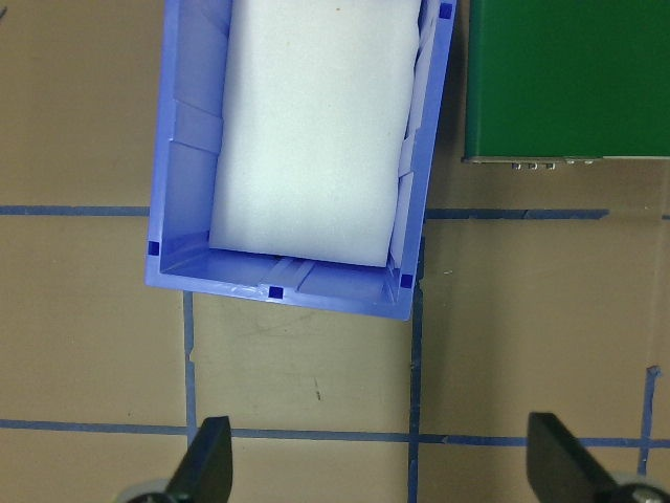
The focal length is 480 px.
Q: Determine whether the point at (638, 407) is positioned at a distance of less than 0.3 m from the camera.
A: no
Q: Which has more distance from the camera: the point at (398, 155) or the point at (208, 406)? Answer in a sentence.
A: The point at (208, 406) lies farther out.
Q: In three-dimensional space, how far apart are the point at (606, 190) and the point at (616, 272) (metres)? Tell me briefly.
A: ~0.083 m
Q: The point at (534, 128) from the point at (273, 417), distance (metres)? Tell me briefly.
A: Looks like 0.384 m.
Q: From the camera's point of view, how much farther is the point at (606, 190) than the point at (534, 128) (metres)? Tell me briefly.
A: Something like 0.067 m.
